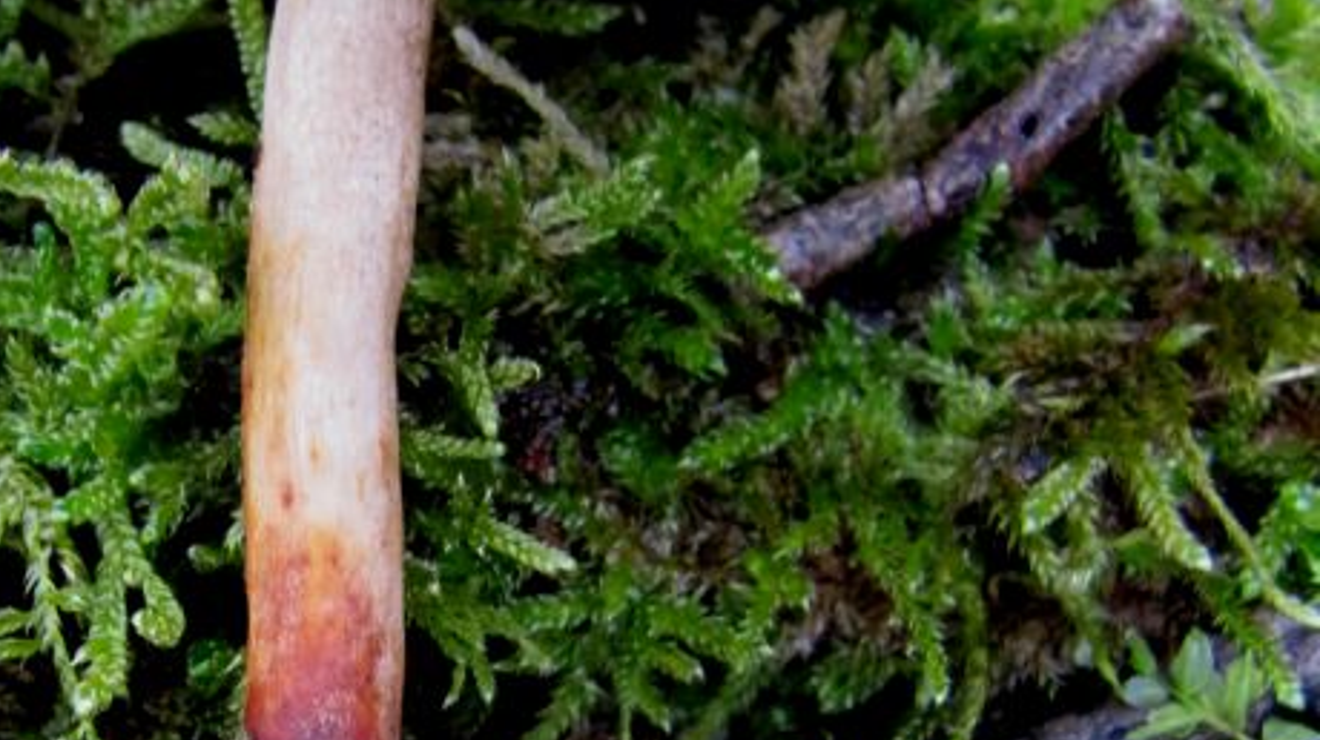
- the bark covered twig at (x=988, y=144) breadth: 0.3 cm
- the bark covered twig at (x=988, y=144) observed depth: 10.5 cm
